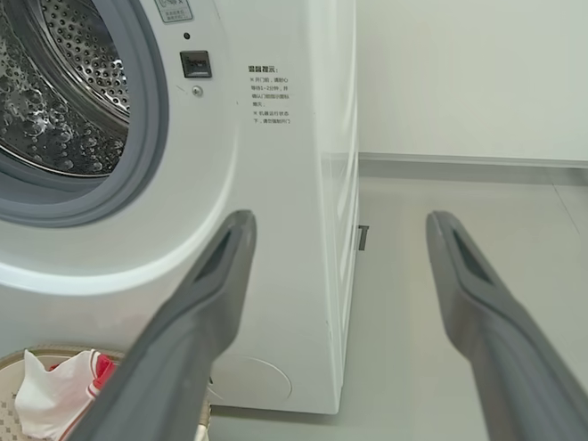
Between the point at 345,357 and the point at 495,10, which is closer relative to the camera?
the point at 345,357

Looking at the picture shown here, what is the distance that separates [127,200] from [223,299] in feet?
1.179

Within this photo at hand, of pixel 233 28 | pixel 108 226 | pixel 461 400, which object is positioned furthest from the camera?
pixel 461 400

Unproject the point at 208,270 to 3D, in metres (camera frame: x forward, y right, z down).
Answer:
(0.093, -0.018, 0.010)

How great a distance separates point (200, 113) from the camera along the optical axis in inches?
13.95

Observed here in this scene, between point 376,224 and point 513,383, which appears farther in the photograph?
point 376,224

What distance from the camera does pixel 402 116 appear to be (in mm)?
933

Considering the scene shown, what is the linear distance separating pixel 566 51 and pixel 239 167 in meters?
0.765

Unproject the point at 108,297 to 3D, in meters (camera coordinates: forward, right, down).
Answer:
(0.462, -0.192, 0.079)

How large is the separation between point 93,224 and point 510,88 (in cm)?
80.4

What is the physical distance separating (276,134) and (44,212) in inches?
10.19

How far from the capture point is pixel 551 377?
0.211 feet

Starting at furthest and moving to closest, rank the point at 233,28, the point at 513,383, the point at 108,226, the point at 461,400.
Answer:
the point at 461,400, the point at 108,226, the point at 233,28, the point at 513,383

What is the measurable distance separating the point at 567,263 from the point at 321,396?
0.538 m

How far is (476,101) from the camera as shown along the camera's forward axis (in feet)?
2.890

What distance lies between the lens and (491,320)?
7.7 cm

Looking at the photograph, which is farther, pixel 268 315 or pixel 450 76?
pixel 450 76

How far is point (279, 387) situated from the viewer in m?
0.521

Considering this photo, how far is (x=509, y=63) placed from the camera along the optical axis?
824 millimetres

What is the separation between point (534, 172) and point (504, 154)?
0.166 m

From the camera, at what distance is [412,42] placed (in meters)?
0.843

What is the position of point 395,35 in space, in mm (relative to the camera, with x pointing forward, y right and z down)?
(842, 198, -365)

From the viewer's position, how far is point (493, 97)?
86.9 cm
